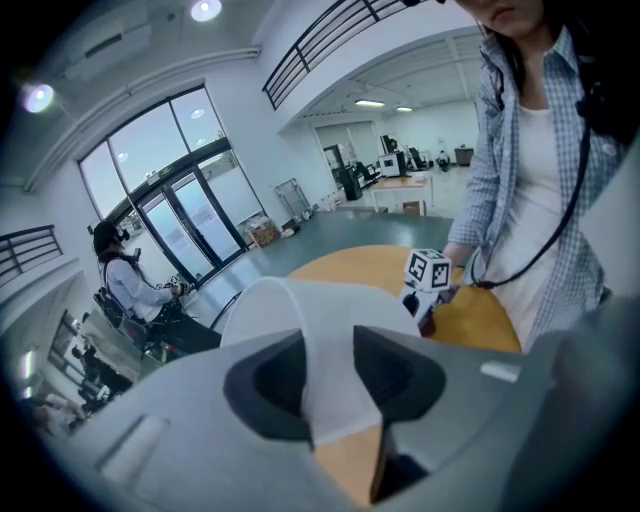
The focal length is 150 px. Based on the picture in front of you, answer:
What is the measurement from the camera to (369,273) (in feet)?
1.941

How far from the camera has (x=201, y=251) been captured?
2.854m

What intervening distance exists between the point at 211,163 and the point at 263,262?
8.231 ft

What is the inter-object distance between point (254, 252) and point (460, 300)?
11.797 feet

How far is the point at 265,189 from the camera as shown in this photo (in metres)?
3.230

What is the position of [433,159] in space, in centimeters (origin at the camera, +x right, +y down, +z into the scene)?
(361.3, -320.7, 391.1)

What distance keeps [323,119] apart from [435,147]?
3660 millimetres

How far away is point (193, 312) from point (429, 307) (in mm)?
3608

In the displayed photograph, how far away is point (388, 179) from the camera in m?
2.570

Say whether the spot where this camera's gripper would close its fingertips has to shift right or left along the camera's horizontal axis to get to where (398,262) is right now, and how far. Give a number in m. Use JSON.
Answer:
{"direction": "right", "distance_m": 0.288}

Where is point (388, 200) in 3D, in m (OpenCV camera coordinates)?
(1.205, -1.046, 2.683)

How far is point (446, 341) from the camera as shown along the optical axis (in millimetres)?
292

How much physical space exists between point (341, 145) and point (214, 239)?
4390 millimetres

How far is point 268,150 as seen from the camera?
291.7 centimetres

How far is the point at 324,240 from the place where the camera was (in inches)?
100.19

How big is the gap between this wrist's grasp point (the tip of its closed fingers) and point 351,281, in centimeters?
49.8

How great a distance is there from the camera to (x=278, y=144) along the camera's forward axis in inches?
117.33

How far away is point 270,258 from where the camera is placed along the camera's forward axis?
275.7 cm

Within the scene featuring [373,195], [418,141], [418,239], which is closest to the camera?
[418,239]

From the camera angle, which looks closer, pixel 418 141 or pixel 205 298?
pixel 205 298

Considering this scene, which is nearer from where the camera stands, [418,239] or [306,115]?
[418,239]

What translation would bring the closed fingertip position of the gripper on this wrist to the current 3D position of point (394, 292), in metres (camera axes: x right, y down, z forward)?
(0.224, 0.075, 0.365)

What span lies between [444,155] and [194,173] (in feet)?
22.539

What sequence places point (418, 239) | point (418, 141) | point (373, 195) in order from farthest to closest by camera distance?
point (418, 141), point (373, 195), point (418, 239)

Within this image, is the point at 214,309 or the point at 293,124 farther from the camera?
the point at 293,124

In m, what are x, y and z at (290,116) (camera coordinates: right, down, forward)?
(-0.725, -2.842, 2.398)

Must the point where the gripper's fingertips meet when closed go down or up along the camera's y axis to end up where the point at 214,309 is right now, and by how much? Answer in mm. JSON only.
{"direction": "down", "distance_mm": 885}
